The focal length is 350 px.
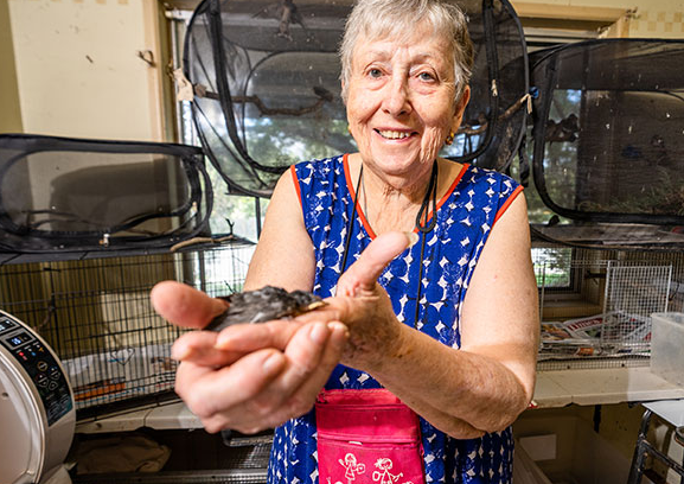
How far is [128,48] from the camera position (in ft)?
4.91

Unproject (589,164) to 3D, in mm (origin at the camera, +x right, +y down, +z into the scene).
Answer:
(903, -283, 1270)

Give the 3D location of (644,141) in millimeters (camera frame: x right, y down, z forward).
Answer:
(1065, -353, 1223)

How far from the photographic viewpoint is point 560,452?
172 cm

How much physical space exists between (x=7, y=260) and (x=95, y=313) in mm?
543

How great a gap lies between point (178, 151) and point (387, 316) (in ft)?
3.88

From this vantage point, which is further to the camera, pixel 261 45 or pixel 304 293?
pixel 261 45

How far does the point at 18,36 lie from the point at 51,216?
2.84 feet

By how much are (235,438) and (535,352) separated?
1.12m

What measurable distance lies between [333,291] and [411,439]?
283 millimetres

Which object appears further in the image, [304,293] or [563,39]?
[563,39]

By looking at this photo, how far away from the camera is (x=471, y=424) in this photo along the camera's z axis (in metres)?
0.51

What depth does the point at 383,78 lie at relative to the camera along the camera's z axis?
633 millimetres

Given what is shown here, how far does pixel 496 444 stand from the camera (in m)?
0.67

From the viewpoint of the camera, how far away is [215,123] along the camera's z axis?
1284mm

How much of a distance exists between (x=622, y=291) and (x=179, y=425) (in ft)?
5.48

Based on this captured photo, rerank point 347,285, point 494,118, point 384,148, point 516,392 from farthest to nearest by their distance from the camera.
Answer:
point 494,118, point 384,148, point 516,392, point 347,285

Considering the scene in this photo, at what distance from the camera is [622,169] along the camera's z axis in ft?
4.10

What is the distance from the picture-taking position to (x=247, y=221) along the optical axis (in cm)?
172

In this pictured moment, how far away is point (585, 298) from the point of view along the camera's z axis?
4.97 ft

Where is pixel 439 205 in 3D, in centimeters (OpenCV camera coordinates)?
(19, -7, 68)

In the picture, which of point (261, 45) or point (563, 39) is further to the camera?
point (563, 39)

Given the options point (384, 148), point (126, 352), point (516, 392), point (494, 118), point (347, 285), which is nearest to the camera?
point (347, 285)
